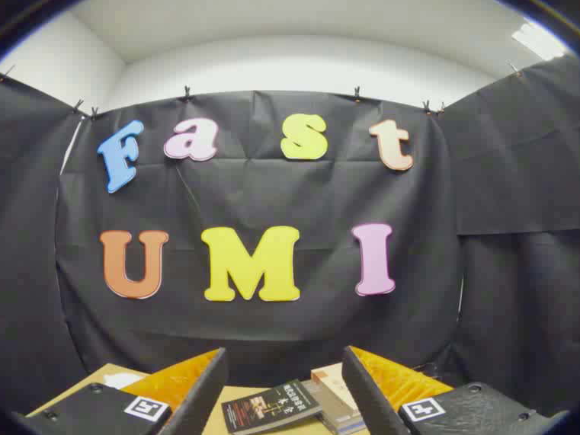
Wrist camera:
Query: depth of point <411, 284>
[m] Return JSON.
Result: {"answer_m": 0.869}
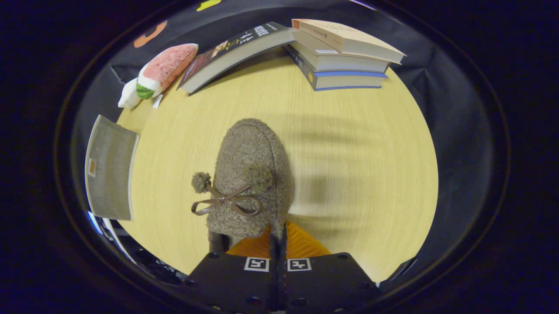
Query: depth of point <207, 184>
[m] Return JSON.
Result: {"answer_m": 0.114}
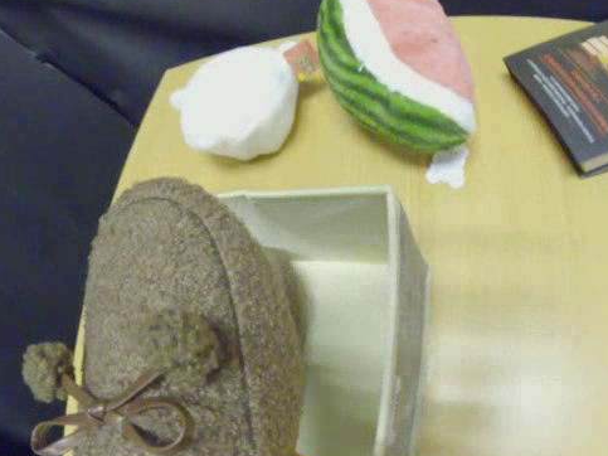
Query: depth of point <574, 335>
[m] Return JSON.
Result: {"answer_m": 0.281}
